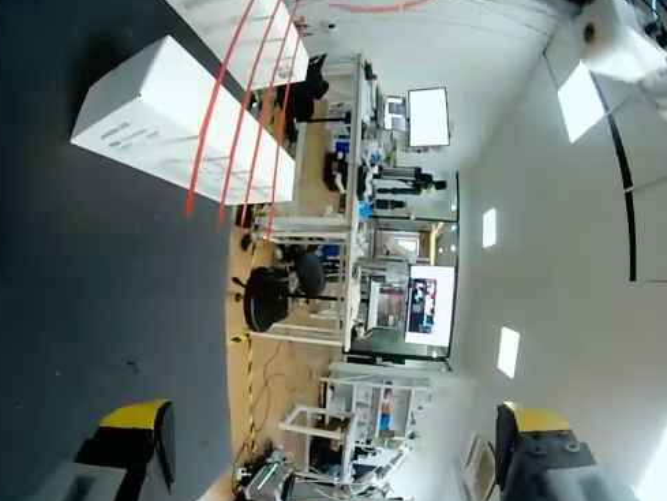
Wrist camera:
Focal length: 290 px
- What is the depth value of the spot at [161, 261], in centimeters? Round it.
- The camera is 29 centimeters from the spot at [161, 261].
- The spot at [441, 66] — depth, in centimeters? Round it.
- Close to 270 centimeters.
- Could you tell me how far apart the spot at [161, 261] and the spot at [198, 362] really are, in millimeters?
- Roughly 156 millimeters in a straight line.
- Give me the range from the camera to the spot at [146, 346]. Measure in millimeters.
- Around 260 millimeters.
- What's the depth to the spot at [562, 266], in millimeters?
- 2143 millimeters, roughly.
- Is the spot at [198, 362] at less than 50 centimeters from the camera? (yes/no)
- Yes.
